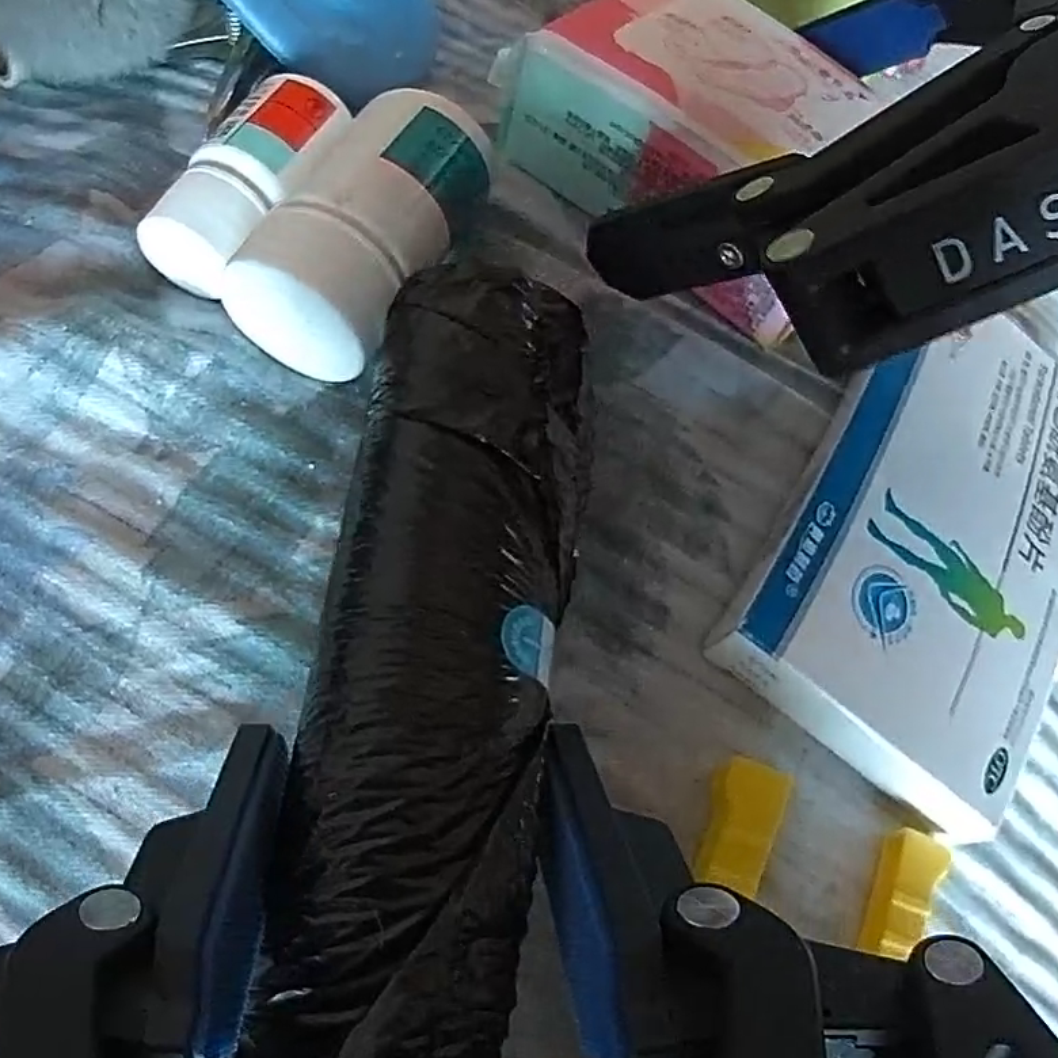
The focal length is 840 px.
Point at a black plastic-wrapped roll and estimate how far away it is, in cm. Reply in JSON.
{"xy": [408, 844], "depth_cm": 9.7}
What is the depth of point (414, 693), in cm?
10.8
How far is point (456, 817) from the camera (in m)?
0.099
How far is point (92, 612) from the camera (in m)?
0.144
